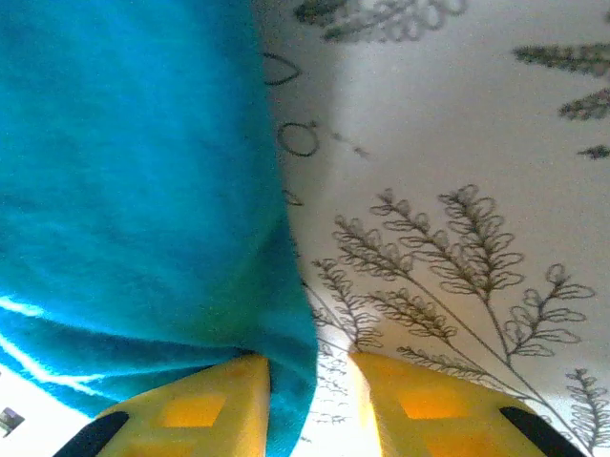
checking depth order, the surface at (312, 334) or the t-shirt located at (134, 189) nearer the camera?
The t-shirt located at (134, 189).
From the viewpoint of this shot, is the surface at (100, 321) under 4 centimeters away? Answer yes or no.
No.
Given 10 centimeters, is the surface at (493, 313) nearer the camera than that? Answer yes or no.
Yes.
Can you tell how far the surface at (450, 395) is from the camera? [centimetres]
6.9 centimeters.
